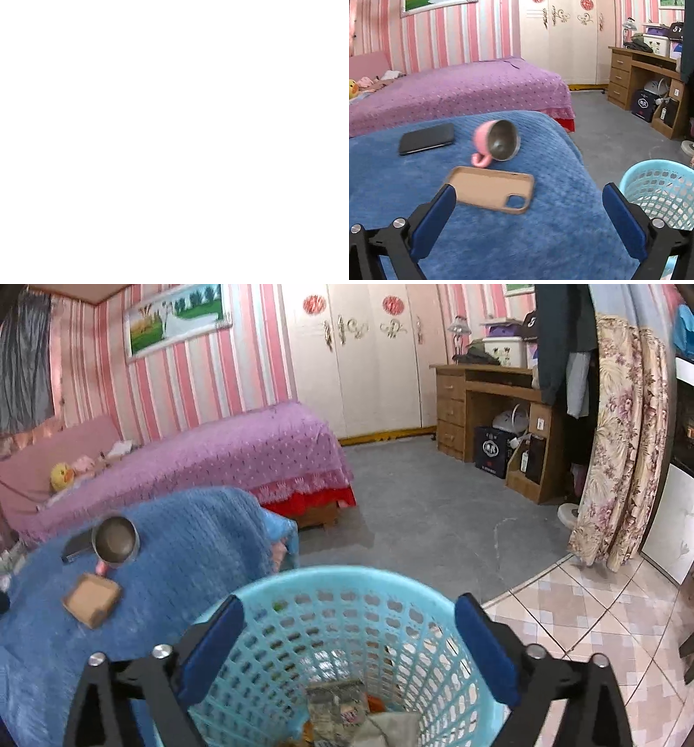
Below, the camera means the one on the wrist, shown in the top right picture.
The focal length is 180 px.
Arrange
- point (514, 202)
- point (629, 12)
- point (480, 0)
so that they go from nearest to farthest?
point (514, 202)
point (629, 12)
point (480, 0)

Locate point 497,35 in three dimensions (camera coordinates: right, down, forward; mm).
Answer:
(-403, -1672, 2519)

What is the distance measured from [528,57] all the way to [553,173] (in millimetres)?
2247

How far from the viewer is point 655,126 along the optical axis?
1436 mm

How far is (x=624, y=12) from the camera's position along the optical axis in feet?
6.257

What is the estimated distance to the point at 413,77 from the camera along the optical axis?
1.745 meters

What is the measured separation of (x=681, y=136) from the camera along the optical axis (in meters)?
1.254

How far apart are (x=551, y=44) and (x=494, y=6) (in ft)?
3.841

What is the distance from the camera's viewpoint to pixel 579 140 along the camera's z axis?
1360mm

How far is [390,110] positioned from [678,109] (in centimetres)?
220.7

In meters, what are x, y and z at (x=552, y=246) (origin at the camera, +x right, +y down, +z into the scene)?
(0.037, 0.129, 0.188)

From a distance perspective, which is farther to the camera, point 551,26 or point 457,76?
point 551,26

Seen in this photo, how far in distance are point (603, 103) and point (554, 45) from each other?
1.024 metres

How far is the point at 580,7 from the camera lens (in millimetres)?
1973

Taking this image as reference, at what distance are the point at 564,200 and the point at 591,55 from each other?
2.689 meters

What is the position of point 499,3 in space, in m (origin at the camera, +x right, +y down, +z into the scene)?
(-0.377, -2.171, 2.238)

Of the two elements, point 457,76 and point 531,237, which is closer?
point 531,237

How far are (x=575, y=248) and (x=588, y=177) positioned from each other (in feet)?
0.470

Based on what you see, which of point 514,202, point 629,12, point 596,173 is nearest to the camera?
point 514,202

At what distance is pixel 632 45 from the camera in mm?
1581

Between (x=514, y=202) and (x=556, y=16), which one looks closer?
(x=514, y=202)

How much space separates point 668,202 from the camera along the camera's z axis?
30.3 centimetres

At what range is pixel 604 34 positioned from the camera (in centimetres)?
221.3
